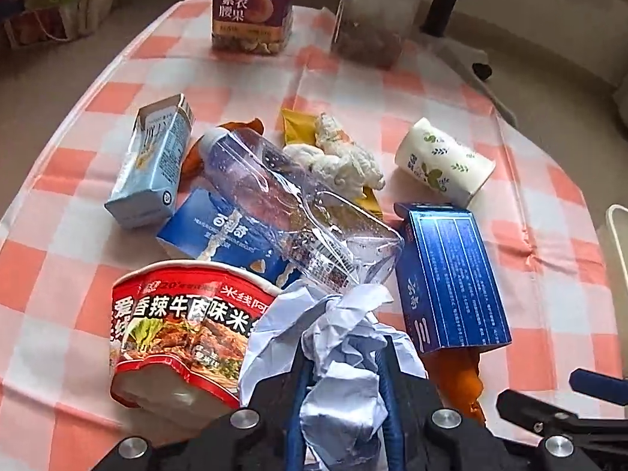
The estimated width of the blue box @ 451,304 is 2.9 inches.
The actual distance between the red noodle cup @ 181,317 and the blue box @ 451,304 is close to 6.9 inches.
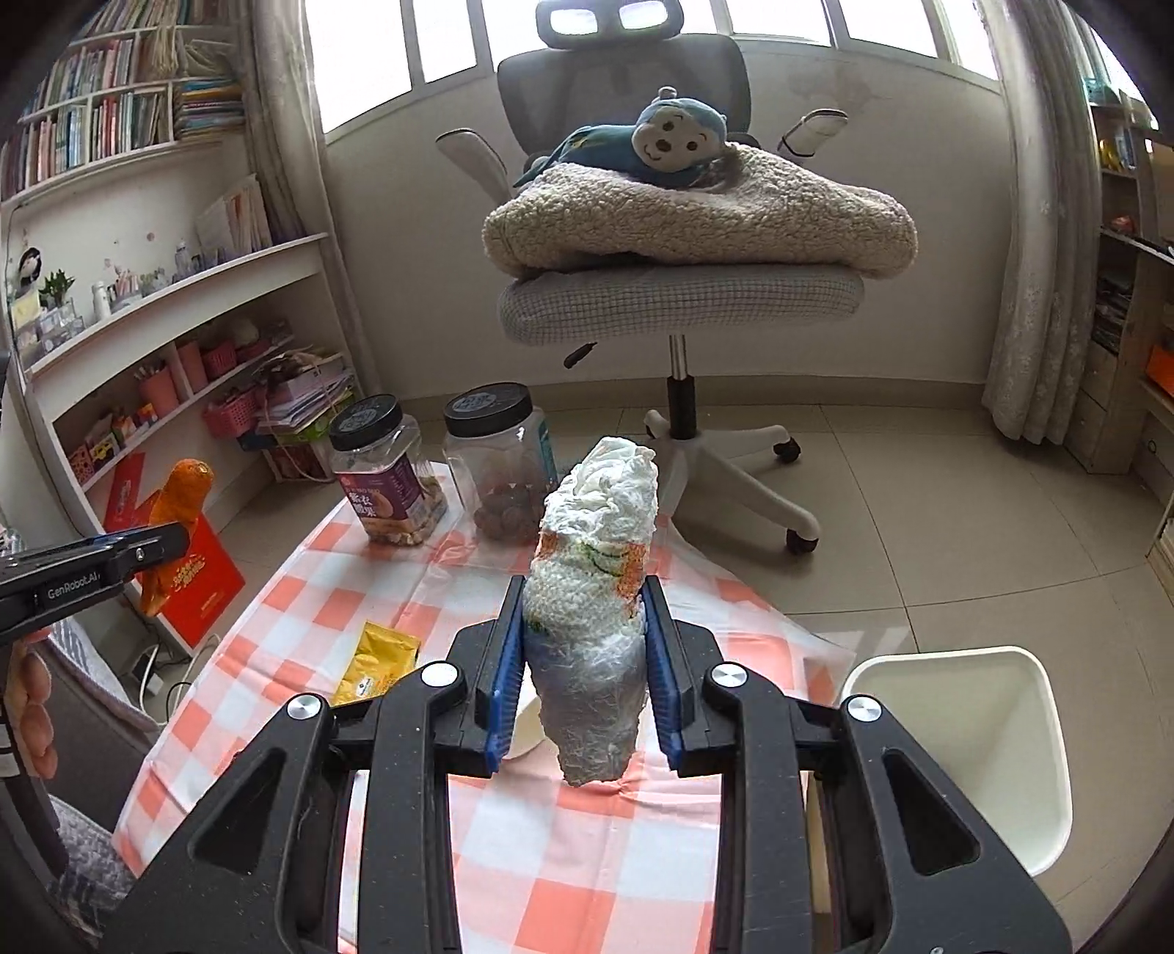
The estimated width of the tissue wad @ 580,597 is 1.1 inches.
